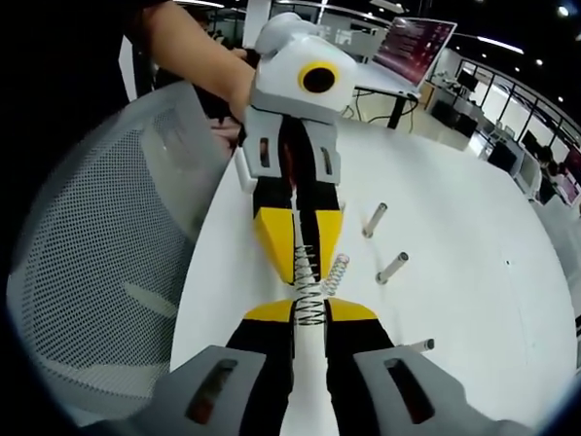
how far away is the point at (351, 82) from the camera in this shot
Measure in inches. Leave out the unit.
4.7
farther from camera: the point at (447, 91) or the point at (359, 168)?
point at (447, 91)
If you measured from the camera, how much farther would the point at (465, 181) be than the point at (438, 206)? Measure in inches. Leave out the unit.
3.6
